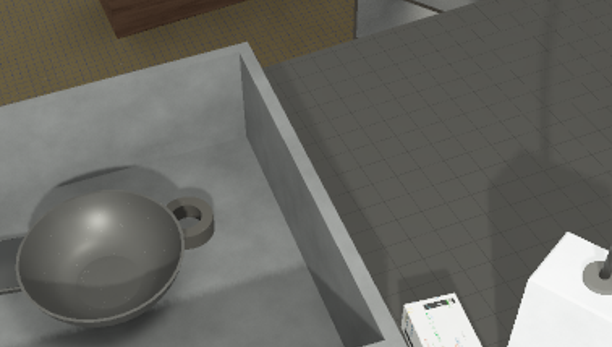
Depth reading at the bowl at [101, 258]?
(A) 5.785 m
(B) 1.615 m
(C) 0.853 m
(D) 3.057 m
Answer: (C) 0.853 m
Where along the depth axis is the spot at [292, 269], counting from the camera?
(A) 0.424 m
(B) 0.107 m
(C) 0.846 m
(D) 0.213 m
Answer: (C) 0.846 m
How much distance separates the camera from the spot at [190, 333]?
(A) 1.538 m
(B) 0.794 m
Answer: (B) 0.794 m
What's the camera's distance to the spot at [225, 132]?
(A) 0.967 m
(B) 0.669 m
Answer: (A) 0.967 m
